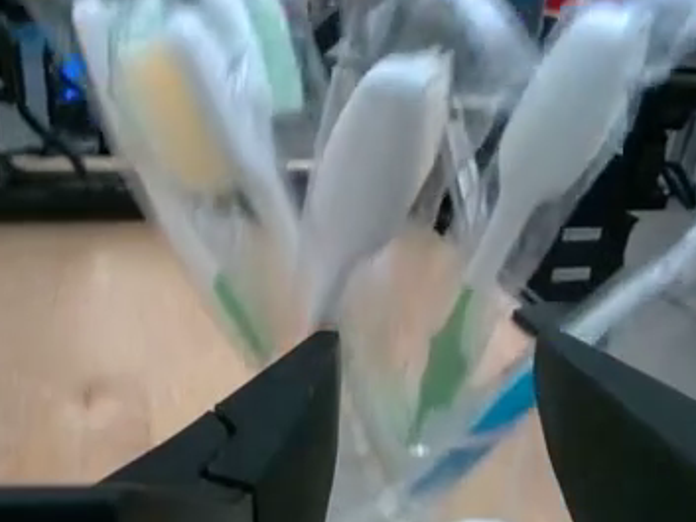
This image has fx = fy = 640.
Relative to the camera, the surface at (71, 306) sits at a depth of 37.1 cm.
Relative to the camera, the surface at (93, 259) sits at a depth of 42.9 cm.
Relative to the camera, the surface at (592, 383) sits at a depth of 8.2 cm.
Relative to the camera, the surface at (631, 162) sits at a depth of 61.0 cm.
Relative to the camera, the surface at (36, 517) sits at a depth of 3.6 cm.
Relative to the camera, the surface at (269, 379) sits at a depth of 8.5 cm.
